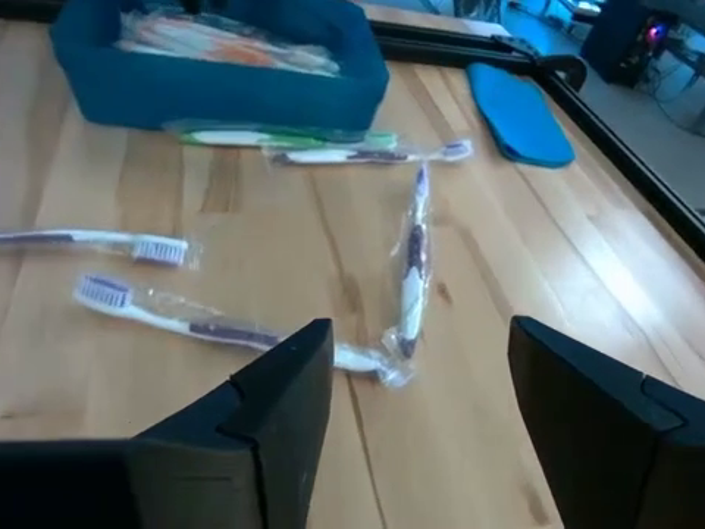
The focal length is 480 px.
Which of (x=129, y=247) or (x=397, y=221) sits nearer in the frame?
(x=129, y=247)

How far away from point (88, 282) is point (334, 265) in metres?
0.146

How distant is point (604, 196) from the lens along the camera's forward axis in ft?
1.520

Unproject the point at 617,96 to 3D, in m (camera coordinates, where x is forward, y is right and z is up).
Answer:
(2.873, 1.667, 1.058)

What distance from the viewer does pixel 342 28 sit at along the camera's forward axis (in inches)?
20.27

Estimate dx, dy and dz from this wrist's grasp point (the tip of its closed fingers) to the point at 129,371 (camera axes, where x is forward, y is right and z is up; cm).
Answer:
(14.7, -13.3, -3.7)

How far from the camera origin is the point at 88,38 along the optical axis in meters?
0.389

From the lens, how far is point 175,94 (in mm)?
376

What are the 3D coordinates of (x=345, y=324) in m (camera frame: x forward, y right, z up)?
(0.301, -0.003, -0.037)

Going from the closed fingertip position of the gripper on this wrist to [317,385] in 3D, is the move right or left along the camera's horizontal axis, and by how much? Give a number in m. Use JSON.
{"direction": "left", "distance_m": 0.025}

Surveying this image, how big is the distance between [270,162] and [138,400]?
0.219 m

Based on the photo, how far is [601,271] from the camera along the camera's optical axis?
0.382 m

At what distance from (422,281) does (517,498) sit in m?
0.142

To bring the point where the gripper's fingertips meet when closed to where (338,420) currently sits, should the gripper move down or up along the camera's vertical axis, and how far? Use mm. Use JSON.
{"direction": "down", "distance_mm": 65}

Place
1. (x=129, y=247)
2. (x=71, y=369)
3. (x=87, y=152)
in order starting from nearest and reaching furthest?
(x=71, y=369), (x=129, y=247), (x=87, y=152)

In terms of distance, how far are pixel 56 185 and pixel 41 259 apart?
0.227ft

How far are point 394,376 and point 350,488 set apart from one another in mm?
68

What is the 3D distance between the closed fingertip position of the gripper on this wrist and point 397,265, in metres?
0.237

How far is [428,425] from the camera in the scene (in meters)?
0.263

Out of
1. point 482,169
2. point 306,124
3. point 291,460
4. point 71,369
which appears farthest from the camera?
point 482,169

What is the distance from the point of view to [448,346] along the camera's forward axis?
0.303 meters

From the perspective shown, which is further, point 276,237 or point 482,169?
point 482,169

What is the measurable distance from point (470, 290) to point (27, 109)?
36.9cm

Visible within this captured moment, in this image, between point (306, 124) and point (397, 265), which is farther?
point (306, 124)

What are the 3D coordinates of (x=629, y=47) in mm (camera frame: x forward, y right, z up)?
(2873, 1749, 1369)

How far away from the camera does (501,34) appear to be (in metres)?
0.703

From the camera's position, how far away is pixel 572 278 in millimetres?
369
